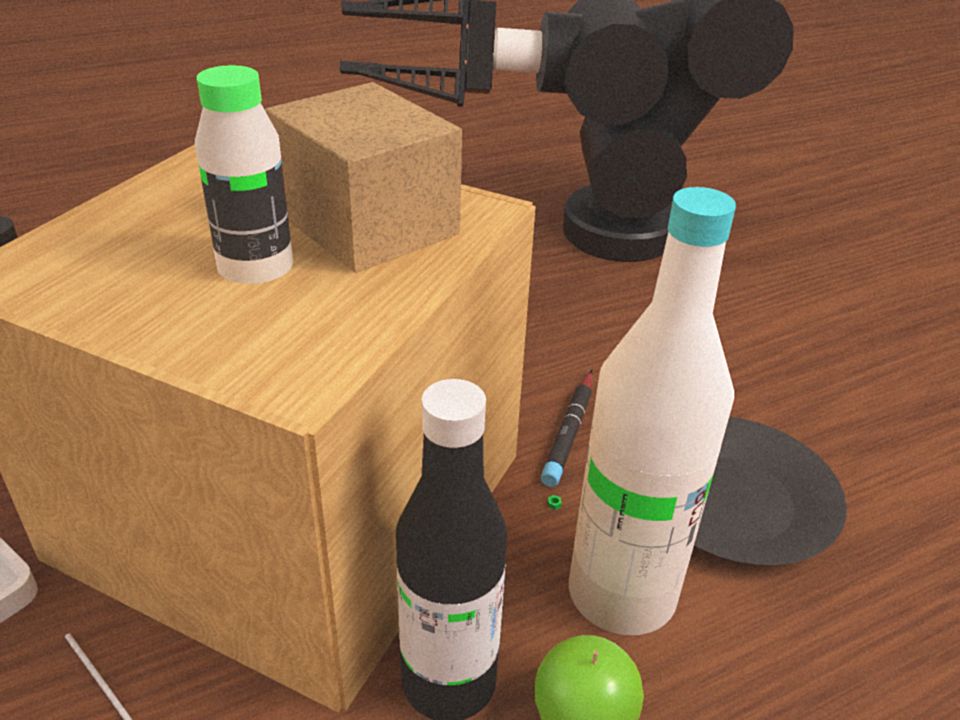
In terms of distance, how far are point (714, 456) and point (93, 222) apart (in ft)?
1.313

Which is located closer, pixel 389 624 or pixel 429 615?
pixel 429 615

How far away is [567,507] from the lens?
26.28 inches

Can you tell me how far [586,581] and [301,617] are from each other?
0.625 ft

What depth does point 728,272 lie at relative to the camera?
94.9cm

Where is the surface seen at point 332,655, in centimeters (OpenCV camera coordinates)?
(-8.4, 16.8, 49.4)

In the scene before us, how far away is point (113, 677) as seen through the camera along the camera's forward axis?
0.542 metres

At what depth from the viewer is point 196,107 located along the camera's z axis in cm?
126.6

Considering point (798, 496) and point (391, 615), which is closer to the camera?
point (391, 615)

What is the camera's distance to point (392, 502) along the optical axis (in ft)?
1.634

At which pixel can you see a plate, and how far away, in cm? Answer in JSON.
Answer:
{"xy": [769, 499], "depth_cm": 67.5}

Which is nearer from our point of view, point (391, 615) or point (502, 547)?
point (502, 547)

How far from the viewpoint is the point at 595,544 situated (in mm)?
545

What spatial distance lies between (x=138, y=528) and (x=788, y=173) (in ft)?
3.119

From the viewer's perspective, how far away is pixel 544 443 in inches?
28.49

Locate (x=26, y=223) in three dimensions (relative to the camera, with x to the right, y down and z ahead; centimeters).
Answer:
(-51.5, -15.5, 98.4)

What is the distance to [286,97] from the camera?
130.7cm

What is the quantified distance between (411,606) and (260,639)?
113mm
